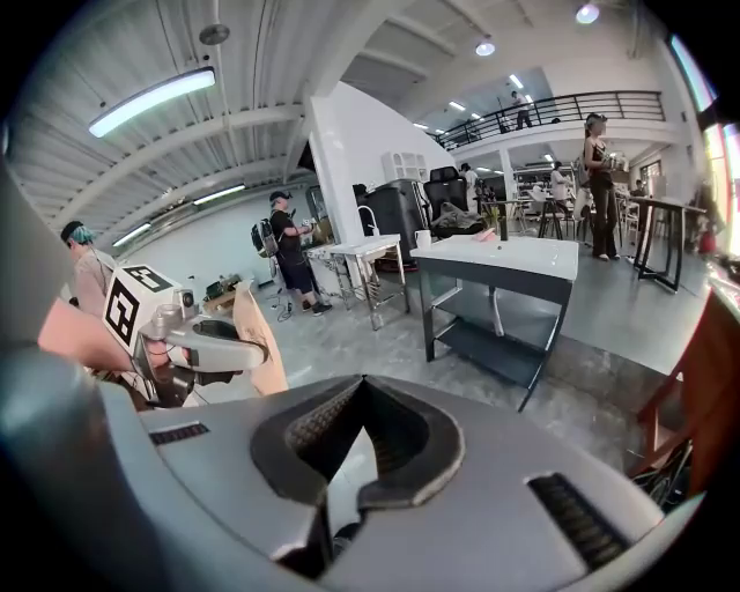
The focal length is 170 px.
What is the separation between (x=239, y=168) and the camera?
2650mm

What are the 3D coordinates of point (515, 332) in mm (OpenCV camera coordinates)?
(661, 178, 649)

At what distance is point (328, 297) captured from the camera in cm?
243.1

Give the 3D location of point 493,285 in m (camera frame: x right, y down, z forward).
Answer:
(0.465, -0.031, 0.577)

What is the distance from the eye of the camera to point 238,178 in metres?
2.909

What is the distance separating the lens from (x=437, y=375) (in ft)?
3.468

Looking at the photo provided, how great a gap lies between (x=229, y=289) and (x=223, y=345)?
413.9 centimetres

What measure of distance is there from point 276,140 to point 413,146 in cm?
283.4

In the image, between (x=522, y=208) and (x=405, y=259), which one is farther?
(x=522, y=208)

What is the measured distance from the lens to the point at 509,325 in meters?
0.696

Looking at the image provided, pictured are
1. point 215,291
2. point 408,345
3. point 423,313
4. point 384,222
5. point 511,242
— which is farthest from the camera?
point 215,291

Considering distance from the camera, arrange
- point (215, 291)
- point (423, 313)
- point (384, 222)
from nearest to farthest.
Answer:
point (423, 313) < point (384, 222) < point (215, 291)

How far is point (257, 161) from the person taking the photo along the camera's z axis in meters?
2.785

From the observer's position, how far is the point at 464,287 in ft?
3.714

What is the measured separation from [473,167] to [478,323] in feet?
25.843

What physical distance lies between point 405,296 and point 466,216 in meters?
1.060

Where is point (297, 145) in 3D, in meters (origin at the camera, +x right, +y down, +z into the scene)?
(-1.265, -2.631, 2.430)

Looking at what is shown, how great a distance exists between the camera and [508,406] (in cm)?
71.4

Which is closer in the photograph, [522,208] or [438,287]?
[438,287]

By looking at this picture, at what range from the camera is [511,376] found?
698 mm

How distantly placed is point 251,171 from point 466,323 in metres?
4.507

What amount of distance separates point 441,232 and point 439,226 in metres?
0.201
